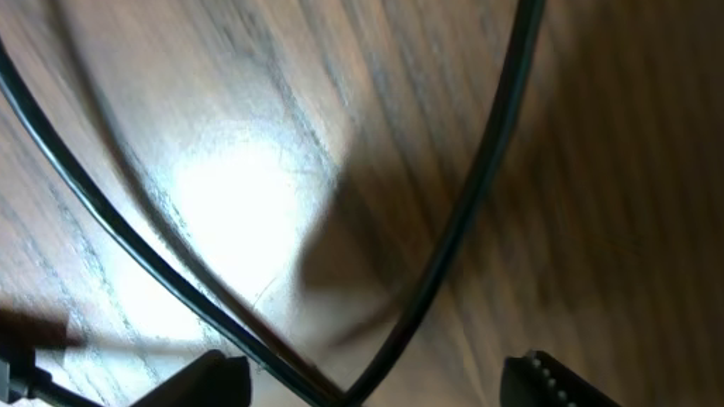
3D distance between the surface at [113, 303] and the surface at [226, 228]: 39 millimetres
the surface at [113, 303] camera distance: 123 millimetres
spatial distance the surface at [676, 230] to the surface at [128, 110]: 133 millimetres
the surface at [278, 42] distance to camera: 103 millimetres
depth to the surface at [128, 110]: 109 millimetres
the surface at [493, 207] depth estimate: 108 millimetres
